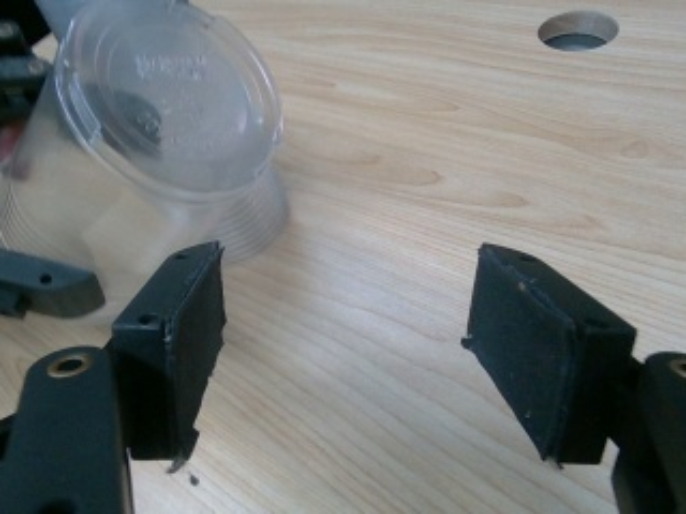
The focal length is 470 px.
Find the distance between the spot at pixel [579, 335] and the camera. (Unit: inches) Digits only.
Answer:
2.8
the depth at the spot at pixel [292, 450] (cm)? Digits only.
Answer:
20.6
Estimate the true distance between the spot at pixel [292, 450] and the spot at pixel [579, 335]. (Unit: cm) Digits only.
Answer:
16.4
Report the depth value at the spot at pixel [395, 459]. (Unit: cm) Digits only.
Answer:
19.7
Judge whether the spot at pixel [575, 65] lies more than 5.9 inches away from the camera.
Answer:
Yes
